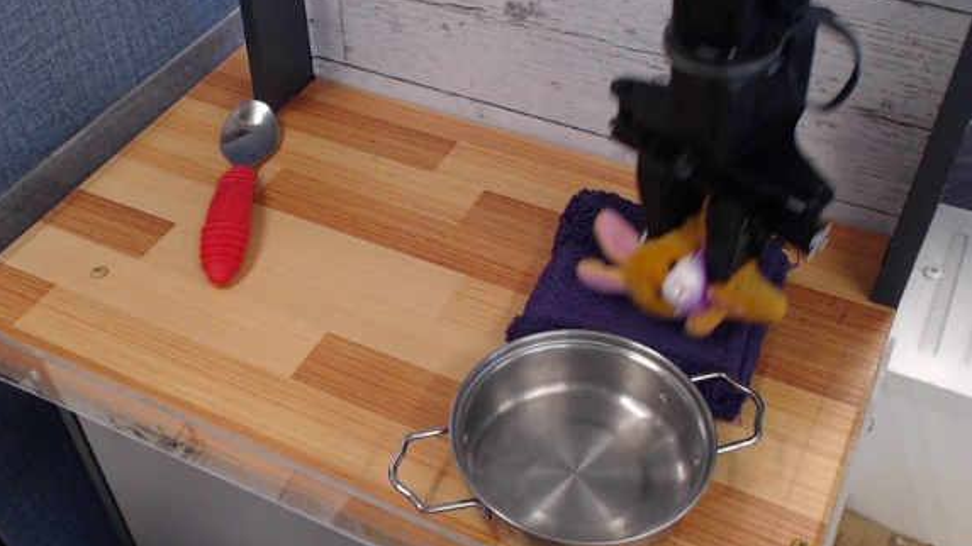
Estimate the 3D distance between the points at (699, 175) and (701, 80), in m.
0.06
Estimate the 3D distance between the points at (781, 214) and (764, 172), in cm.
2.0
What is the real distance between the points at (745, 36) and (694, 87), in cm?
3.2
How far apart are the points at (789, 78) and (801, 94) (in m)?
0.01
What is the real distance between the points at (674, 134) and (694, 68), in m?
0.05
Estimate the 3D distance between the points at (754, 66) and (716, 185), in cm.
6.5
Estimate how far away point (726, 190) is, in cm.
39.6
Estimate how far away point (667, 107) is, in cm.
40.4
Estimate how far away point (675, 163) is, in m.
0.41
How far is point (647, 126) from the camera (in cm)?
42.5
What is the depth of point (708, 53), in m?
0.35
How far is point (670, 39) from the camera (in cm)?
35.9
